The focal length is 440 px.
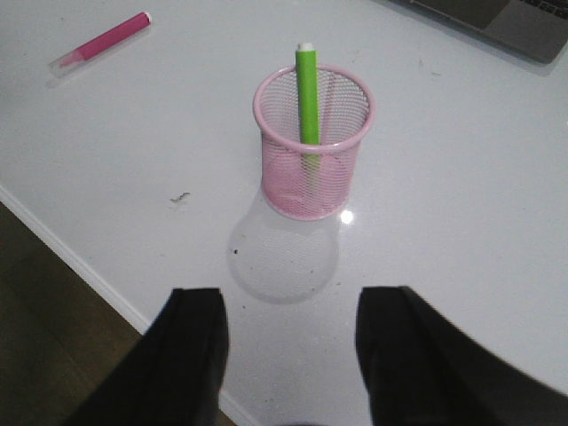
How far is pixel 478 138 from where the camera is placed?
0.44 m

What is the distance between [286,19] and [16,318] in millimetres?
1008

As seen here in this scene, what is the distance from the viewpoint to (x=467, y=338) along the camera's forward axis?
0.09m

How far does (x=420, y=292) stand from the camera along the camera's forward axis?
0.35 meters

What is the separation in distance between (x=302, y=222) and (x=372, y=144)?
11.6 cm

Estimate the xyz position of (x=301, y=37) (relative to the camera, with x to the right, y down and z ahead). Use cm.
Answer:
(2.4, -19.7, 52.4)

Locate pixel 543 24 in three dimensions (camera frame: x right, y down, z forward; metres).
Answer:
(0.316, -0.215, 0.530)

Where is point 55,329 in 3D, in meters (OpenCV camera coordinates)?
(-0.554, 0.311, 1.082)

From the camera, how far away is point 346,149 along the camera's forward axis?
30.3cm

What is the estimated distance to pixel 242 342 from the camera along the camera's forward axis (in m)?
0.32

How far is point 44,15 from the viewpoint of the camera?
53.8 cm

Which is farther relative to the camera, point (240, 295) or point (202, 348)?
point (240, 295)

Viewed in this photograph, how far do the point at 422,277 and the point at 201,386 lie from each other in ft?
0.99

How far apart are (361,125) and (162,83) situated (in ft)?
0.82

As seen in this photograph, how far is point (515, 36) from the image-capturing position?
1.695ft

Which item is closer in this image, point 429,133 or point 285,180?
point 285,180

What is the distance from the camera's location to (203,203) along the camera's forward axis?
390 millimetres

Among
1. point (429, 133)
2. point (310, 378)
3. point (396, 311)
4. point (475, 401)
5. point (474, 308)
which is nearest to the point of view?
point (475, 401)

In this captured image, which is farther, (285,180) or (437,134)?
(437,134)

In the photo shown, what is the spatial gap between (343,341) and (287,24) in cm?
38.6

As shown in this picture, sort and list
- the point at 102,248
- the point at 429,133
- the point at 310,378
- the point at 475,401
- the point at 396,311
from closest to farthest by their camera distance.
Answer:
the point at 475,401
the point at 396,311
the point at 310,378
the point at 102,248
the point at 429,133

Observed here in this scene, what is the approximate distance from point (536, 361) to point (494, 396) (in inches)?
11.92

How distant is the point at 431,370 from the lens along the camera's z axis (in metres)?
0.08
